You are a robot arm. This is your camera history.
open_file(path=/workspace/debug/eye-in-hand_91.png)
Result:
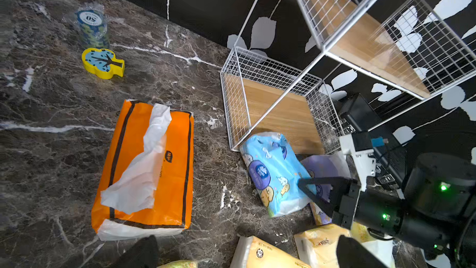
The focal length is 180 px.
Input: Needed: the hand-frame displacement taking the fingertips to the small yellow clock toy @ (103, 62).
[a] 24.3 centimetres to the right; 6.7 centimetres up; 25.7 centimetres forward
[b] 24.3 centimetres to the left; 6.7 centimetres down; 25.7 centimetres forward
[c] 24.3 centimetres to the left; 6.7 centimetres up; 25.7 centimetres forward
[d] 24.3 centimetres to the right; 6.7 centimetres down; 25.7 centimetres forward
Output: [c]
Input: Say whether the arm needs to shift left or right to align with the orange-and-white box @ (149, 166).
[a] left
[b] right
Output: [a]
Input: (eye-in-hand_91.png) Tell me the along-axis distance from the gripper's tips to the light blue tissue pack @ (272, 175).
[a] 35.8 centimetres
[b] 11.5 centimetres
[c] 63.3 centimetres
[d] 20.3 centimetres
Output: [d]
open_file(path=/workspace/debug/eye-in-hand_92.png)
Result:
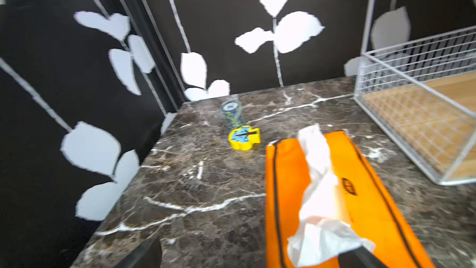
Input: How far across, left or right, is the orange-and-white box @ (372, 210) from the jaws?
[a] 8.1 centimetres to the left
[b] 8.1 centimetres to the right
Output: [b]
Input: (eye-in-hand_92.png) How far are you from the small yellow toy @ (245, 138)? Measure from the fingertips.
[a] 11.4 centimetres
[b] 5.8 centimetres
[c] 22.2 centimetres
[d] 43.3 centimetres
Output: [c]
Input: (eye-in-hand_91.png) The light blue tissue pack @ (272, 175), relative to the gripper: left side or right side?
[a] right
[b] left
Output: [a]
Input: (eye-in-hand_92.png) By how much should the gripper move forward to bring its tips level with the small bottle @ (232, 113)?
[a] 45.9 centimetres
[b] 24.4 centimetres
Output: [b]
